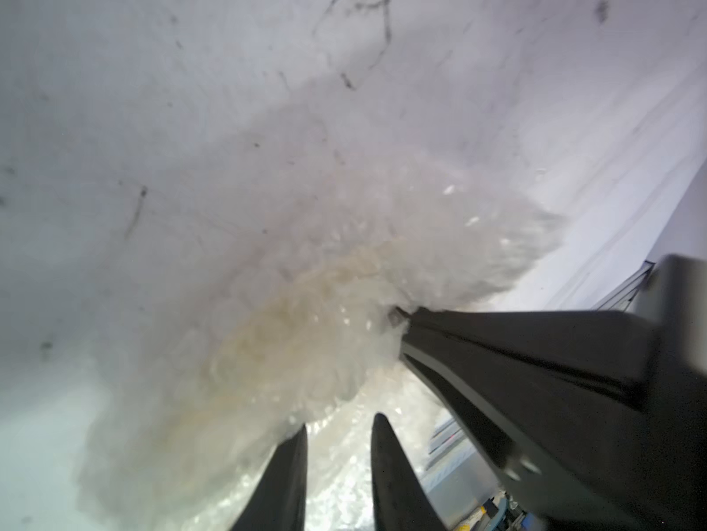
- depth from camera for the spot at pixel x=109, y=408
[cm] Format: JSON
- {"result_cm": 8.9}
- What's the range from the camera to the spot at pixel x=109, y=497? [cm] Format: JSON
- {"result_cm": 9.7}
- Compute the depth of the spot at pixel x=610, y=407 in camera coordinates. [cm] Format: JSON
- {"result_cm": 7.1}
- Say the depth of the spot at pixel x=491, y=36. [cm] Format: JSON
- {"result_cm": 10.7}
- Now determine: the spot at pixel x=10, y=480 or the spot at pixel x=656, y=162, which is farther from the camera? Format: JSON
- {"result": "spot at pixel x=656, y=162"}
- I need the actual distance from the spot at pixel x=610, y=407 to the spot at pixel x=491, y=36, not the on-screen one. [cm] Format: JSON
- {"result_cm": 11.4}
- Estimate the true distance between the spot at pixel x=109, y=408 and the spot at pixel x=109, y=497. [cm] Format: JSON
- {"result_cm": 3.4}
